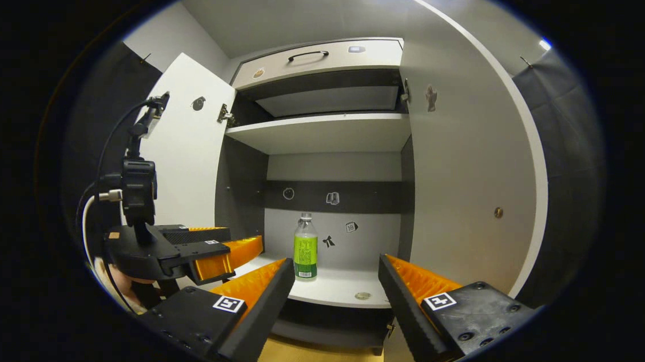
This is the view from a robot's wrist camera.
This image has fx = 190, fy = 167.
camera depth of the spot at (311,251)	444mm
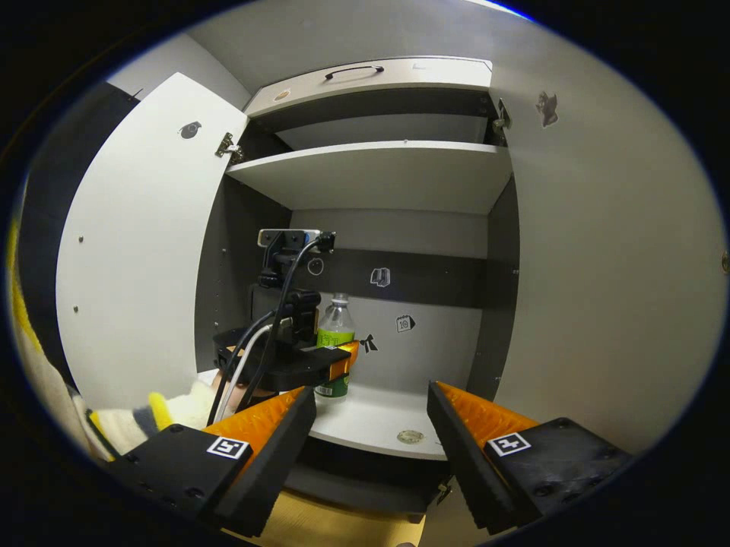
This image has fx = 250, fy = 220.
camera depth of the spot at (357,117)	391mm
